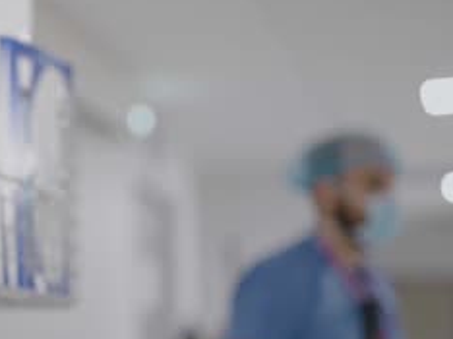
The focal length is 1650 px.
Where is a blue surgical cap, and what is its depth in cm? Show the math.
Pixel: (343, 157)
Endpoints: (295, 169), (388, 148)
Size in pixels = √((388 − 295)² + (169 − 148)²) = 95 px
Physical size ≈ 22.0 cm
Distance = focal length × physical size ÷ size in pixels = 1650 × 22.0 ÷ 95 = 382.1 cm
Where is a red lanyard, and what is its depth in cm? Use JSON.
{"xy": [361, 295], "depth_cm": 380.7}
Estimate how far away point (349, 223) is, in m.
3.909
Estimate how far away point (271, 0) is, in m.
3.051
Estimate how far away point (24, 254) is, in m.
2.842
